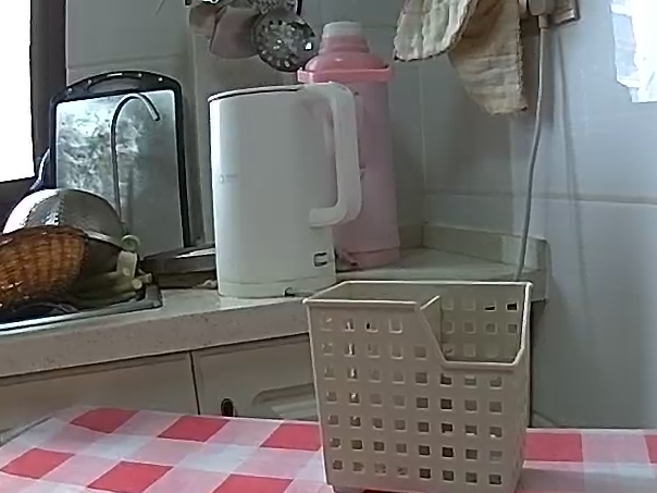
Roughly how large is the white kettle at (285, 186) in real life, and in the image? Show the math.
Actual size ≈ 24.4 cm
Edge pixels: (282, 85), (290, 292)
Size in the image = sqrt((290 - 282)^2 + (292 - 85)^2) = 207 px
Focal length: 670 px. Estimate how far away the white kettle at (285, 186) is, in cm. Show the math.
Depth = focal length * actual size / size in the image = 670 * 24.4 / 207 = 79.0 cm
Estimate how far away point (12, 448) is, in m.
0.580
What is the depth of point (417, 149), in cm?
116.5
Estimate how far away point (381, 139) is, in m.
0.941
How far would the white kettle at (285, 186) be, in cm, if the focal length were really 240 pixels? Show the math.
Depth = focal length * actual size / size in the image = 240 * 24.4 / 207 = 28.3 cm
